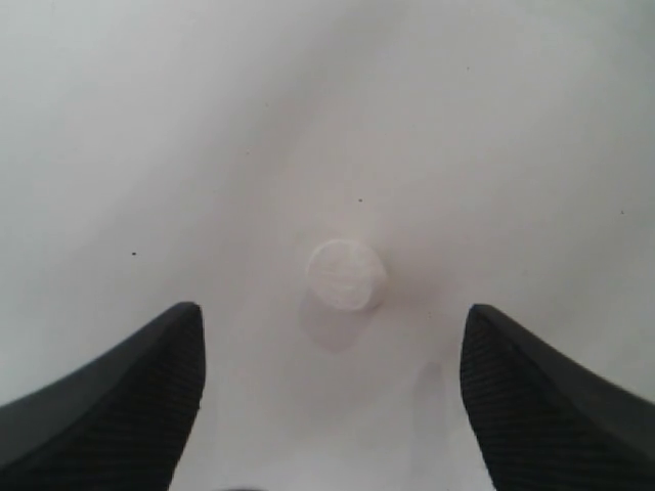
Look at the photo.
estimated 3D distance, the table at (122, 123) to the surface at (265, 175) (inches) ... 2.2
estimated 3D distance, the surface at (125, 324) to the surface at (165, 304) (inches) ... 0.6
estimated 3D distance, the surface at (190, 114) to the surface at (326, 192) (inches) ... 2.2
